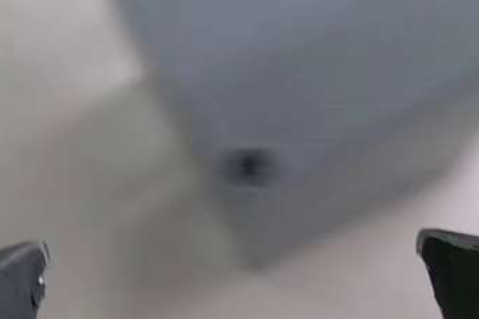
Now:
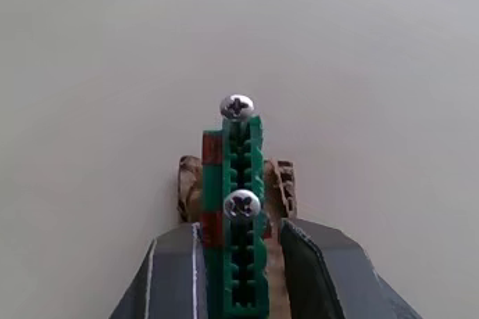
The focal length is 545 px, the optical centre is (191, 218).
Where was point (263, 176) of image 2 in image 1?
out of view
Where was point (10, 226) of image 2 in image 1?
out of view
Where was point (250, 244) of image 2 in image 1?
moved
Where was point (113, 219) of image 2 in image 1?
out of view
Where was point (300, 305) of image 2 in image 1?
on the gripper
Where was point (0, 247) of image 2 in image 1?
out of view
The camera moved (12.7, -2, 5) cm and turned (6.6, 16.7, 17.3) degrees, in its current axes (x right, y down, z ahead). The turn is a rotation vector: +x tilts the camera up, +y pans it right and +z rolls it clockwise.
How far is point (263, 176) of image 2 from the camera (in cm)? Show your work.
Match in image 1: out of view, so can't triangulate
Depth: about 11.4 cm
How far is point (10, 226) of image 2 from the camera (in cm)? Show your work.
Match in image 1: out of view, so can't triangulate
Depth: about 11.5 cm
